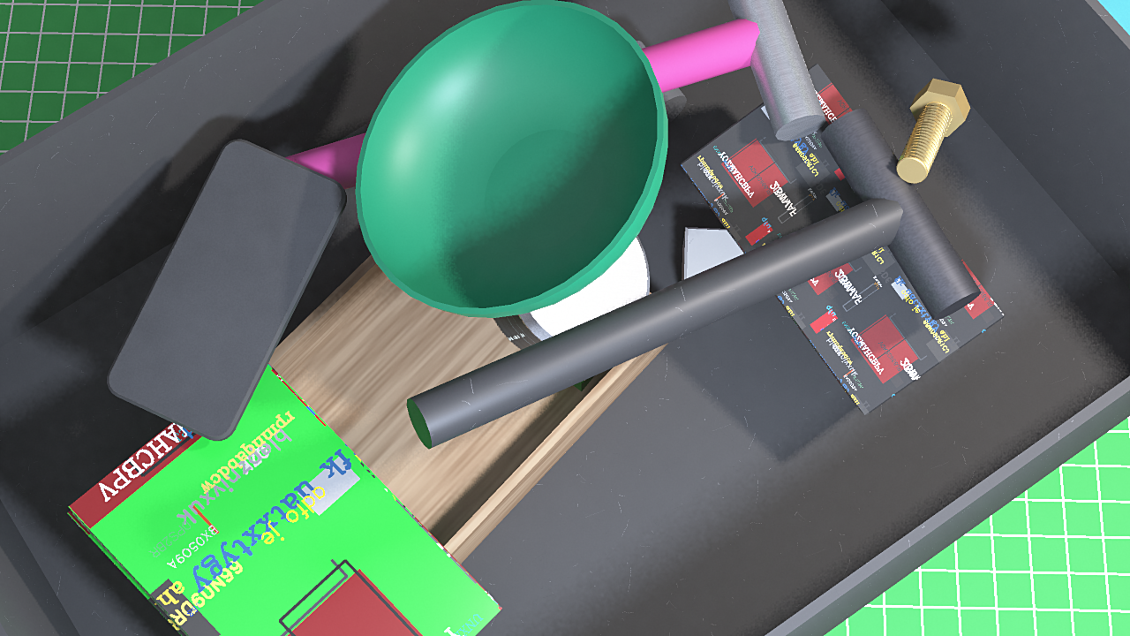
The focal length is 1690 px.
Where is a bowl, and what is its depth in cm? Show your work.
Pixel: (512, 160)
Edges: (392, 282), (634, 40)
Span in pixels = sqrt((634 - 392)^2 + (282 - 40)^2) = 342 px
Actual span ≈ 16.3 cm
Depth = focal length * actual span / span in pixels = 1690 * 16.3 / 342 = 80.5 cm
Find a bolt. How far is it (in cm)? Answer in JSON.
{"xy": [931, 126], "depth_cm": 85.0}
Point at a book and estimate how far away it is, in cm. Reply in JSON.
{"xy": [275, 534], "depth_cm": 85.0}
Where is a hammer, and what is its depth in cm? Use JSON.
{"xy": [722, 291], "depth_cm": 79.8}
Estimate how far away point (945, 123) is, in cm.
85.6
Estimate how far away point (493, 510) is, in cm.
89.0
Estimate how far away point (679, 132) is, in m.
1.00
